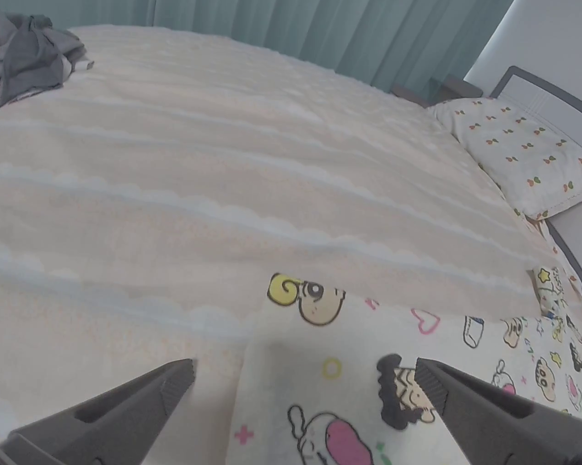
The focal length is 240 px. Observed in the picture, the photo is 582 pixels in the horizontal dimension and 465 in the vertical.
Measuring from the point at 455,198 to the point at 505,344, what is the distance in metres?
0.261

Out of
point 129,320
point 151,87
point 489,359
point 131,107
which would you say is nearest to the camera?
point 129,320

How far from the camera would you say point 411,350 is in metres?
0.126

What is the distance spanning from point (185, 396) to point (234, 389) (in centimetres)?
2.2

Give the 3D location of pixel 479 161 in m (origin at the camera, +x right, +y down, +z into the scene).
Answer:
(0.592, -0.234, 0.611)

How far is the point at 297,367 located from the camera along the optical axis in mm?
101

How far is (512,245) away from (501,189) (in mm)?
336

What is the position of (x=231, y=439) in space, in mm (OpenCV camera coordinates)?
(-26, 85, 76)

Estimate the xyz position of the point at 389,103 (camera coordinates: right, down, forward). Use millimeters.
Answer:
(317, -426, 691)

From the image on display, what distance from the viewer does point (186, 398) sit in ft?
0.276

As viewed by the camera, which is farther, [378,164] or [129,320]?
[378,164]

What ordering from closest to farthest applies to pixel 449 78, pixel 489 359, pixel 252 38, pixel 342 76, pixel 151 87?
pixel 489 359
pixel 151 87
pixel 342 76
pixel 252 38
pixel 449 78

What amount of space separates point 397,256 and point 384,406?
0.394 feet

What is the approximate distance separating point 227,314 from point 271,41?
1.302 metres

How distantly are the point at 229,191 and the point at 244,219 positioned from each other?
3.1 centimetres

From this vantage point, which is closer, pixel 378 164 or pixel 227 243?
pixel 227 243

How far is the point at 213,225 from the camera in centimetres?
15.2

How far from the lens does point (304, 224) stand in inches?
7.02

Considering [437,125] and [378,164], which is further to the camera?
[437,125]

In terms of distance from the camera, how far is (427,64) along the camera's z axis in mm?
1077

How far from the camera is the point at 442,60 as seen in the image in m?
1.040

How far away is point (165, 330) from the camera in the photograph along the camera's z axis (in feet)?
0.332

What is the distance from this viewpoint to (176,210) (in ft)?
0.497
